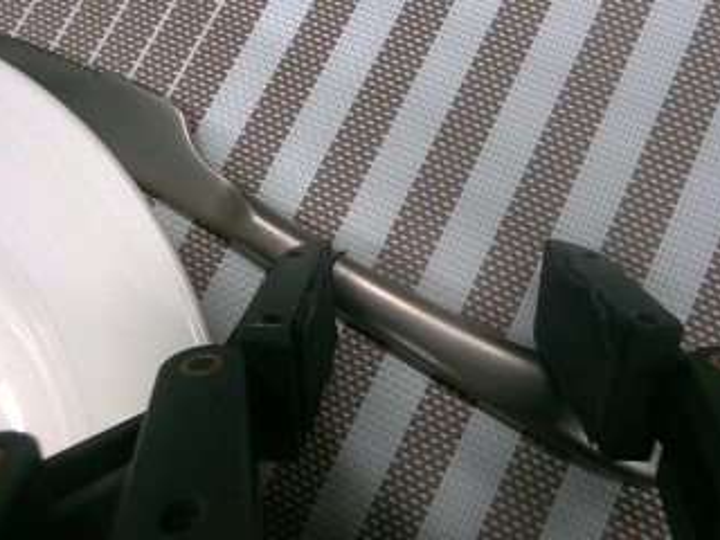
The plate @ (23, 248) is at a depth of 10 cm.
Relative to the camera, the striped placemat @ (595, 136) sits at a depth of 11 cm.
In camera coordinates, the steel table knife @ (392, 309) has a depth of 11 cm.
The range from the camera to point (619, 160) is 11 cm.
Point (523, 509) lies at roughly 10 cm from the camera.
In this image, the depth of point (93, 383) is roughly 9 cm.
